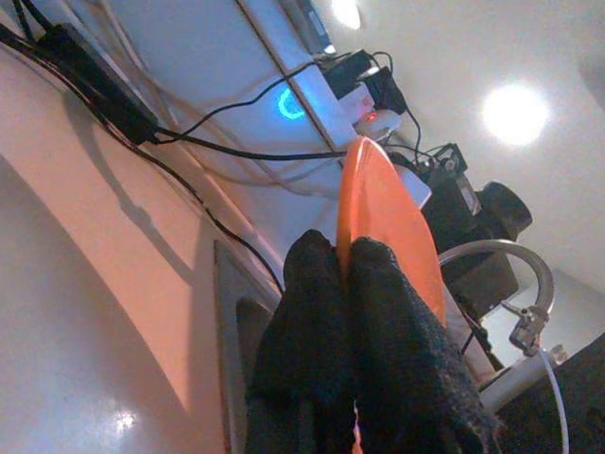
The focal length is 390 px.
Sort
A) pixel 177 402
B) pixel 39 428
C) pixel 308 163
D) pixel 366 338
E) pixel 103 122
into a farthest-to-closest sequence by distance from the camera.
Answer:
pixel 308 163 > pixel 103 122 > pixel 177 402 > pixel 39 428 > pixel 366 338

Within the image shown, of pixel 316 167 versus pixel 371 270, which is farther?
pixel 316 167

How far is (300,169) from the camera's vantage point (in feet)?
1.747

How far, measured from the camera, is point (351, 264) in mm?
87

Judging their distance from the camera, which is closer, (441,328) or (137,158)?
(441,328)

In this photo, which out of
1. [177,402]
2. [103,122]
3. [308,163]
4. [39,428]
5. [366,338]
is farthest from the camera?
[308,163]

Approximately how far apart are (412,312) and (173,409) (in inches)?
7.16

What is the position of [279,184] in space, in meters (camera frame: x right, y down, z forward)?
(-0.034, -0.068, 0.541)

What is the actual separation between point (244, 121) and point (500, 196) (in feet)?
1.934

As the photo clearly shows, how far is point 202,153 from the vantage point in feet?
1.633

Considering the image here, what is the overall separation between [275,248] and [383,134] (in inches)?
8.98

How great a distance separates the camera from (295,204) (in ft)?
1.832

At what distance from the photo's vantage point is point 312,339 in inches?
2.44

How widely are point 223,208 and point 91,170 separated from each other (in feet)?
0.786

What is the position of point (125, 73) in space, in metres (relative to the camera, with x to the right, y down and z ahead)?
(-0.199, -0.180, 0.425)

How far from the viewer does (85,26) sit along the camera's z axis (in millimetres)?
400

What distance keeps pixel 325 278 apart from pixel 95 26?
45.8 cm

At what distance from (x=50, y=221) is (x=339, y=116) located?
1.213 feet

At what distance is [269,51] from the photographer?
0.446 meters

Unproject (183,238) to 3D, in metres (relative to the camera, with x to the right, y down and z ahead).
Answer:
(-0.118, 0.006, 0.379)

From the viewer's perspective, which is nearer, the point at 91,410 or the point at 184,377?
the point at 91,410

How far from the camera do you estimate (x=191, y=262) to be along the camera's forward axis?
0.359m

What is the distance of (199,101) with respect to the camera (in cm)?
45.4
